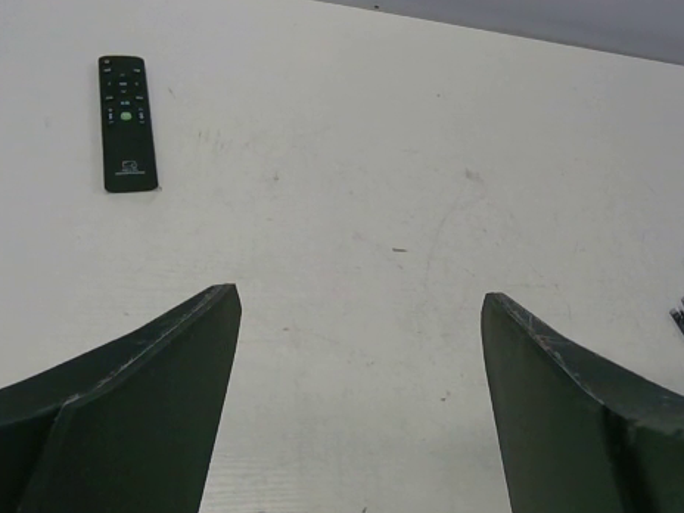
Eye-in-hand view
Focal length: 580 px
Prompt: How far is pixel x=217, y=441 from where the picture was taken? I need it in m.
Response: 0.376 m.

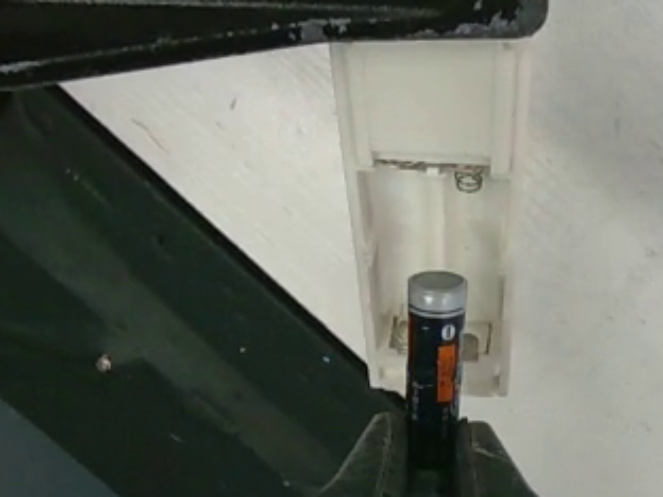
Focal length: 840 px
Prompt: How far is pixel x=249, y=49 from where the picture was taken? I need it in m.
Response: 0.111 m.

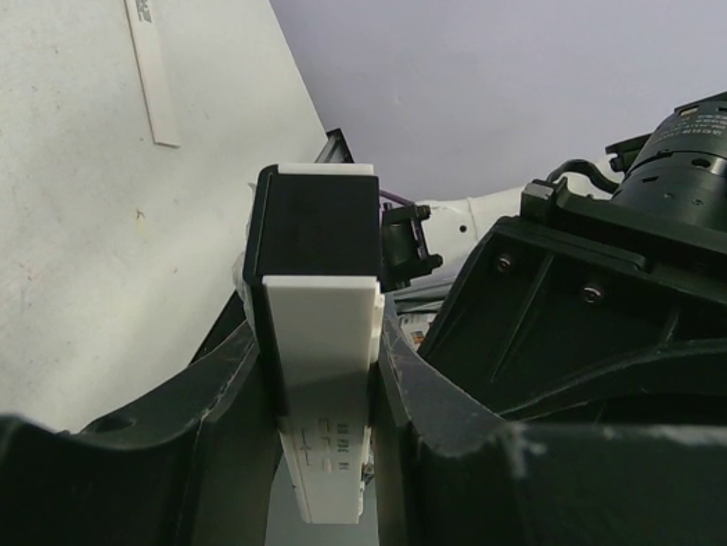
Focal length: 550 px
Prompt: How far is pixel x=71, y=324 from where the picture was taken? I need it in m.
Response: 0.305 m.

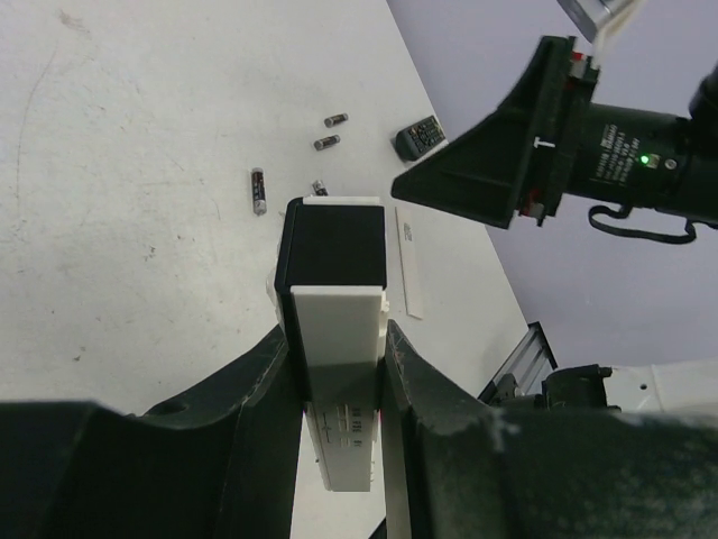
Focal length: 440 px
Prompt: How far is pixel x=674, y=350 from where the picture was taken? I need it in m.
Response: 0.709 m.

